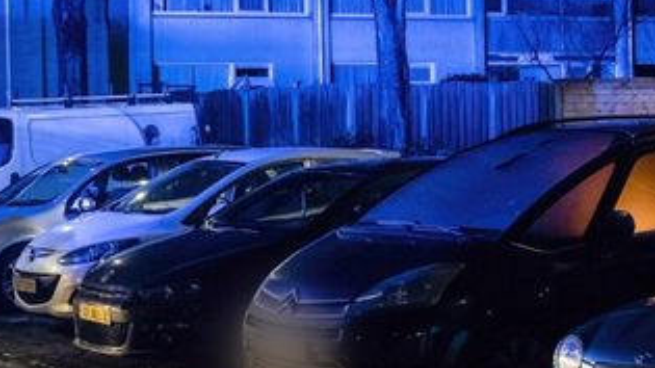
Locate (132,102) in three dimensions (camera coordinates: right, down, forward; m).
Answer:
(-2.79, -1.16, 22.51)

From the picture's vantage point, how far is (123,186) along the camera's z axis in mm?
16095

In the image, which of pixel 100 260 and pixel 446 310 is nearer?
pixel 446 310

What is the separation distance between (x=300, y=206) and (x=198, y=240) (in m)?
0.93

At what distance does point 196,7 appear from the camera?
36869 millimetres

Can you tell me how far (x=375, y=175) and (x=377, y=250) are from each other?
8.07 ft

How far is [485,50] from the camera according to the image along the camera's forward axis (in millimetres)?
40588

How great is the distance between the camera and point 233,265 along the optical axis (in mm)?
10862

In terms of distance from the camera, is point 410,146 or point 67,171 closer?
point 67,171

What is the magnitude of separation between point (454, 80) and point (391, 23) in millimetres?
5423

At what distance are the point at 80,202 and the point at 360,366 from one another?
697 cm

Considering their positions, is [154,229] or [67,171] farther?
[67,171]

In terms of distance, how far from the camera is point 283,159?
1366 centimetres

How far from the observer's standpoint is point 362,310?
29.6 ft

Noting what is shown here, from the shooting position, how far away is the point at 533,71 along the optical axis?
4158 cm

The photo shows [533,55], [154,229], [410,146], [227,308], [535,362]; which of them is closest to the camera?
[535,362]

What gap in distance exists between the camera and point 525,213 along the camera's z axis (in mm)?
9339

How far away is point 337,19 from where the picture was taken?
38548 mm

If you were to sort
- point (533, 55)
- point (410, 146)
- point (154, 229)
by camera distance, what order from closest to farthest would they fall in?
1. point (154, 229)
2. point (410, 146)
3. point (533, 55)

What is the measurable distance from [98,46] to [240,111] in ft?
16.7

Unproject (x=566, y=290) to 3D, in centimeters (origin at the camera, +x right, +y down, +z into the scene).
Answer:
(135, 60, 912)

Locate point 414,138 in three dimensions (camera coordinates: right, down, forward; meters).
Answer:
(1.65, -0.87, 30.39)

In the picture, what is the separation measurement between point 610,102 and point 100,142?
11782 mm
